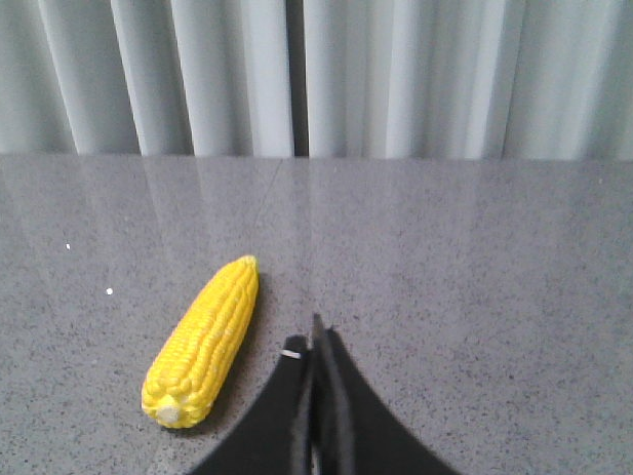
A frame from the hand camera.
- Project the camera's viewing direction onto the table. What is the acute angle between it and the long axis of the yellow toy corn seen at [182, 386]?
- 16°
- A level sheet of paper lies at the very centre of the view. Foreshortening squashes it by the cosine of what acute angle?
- 59°
